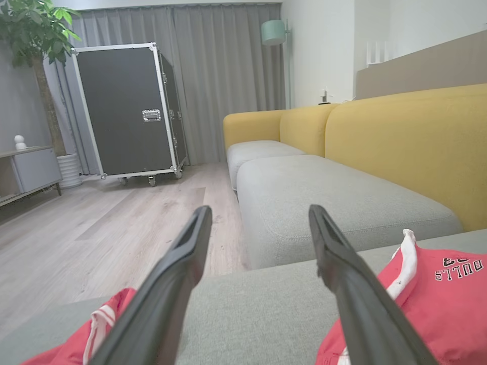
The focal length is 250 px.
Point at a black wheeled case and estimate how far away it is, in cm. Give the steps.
Position in the image: (127, 112)
Endpoints: (120, 45), (143, 176)
Span in the image = √((143 - 120)² + (176 - 45)²) = 133 px
True span ≈ 115.5 cm
Distance from the camera = focal length × true span / span in the image = 250 × 115.5 / 133 = 217.1 cm
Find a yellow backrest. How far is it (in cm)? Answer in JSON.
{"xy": [441, 151], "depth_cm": 76.3}
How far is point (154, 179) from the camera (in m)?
2.705
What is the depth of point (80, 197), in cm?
226.3
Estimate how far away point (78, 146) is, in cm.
314.8
